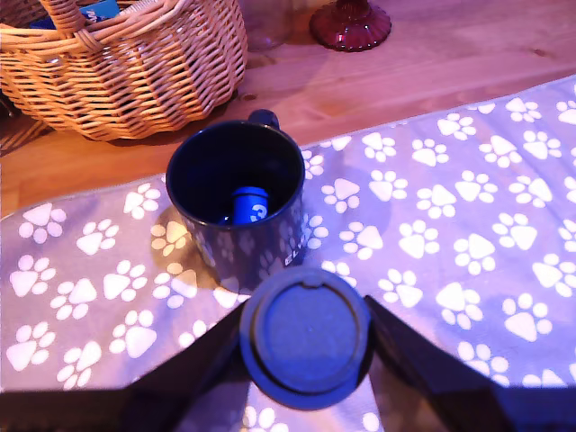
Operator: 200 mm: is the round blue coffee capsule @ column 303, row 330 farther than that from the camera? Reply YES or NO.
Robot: NO
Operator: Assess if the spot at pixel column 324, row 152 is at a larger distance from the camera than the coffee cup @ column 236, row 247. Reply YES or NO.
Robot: YES
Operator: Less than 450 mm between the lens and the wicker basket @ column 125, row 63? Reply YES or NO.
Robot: YES
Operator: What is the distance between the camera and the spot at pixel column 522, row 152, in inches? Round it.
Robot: 14
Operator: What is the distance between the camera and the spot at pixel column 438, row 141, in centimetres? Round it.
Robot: 37
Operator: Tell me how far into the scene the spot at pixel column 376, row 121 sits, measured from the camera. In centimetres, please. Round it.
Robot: 39
